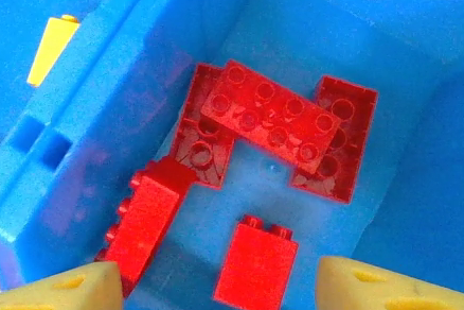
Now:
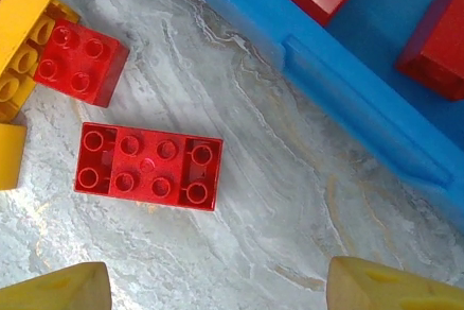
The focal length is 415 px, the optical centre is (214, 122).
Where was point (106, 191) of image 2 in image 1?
out of view
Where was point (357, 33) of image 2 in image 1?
[179, 263]
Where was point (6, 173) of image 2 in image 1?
out of view
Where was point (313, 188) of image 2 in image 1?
out of view
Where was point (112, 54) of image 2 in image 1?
out of view
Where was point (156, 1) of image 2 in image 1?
hidden
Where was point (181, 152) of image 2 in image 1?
out of view
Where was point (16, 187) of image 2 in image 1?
out of view
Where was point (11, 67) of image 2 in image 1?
out of view
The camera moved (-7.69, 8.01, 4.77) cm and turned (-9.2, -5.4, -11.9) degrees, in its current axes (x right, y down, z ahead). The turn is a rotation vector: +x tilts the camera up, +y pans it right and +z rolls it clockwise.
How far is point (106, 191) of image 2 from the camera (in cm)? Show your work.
In image 1: out of view, so can't triangulate
Estimated depth ≈ 18.4 cm
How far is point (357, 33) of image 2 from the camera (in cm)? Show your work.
In image 1: (179, 263)
Lens distortion: small
Corrected for the turn = (179, 263) rotated by (9.2, 5.4, 11.9) degrees = (198, 186)
Disparity in x = 198 − 357 = -159 px
Pixels from centre = 198 − 214 = -16 px
Depth = (focal length × move right − pixels from centre × move ahead) ÷ disparity = (415 × (-7.69) − (-16) × 4.77) ÷ (-159) = (-3191.35 − (-76.32)) ÷ (-159) = -3115.03 ÷ (-159) = 19.6 cm
